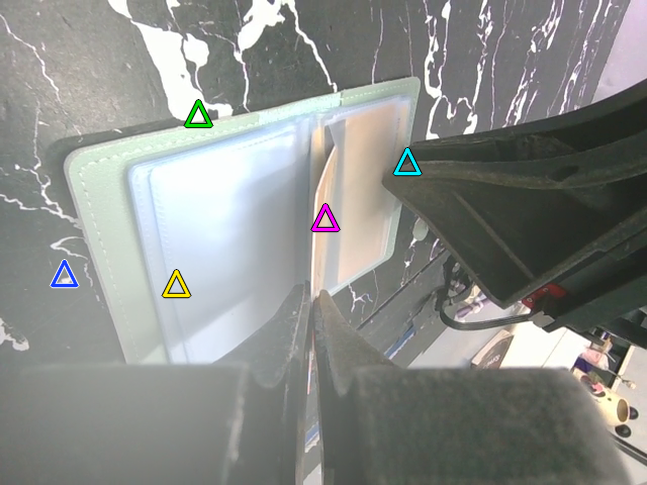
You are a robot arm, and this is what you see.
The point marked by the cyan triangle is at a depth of 20 cm.
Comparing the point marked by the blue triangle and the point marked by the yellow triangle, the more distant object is the point marked by the yellow triangle.
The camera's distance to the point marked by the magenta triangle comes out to 17 cm.
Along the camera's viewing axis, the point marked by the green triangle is 12 cm out.
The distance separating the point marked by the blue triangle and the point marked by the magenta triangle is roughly 10 cm.
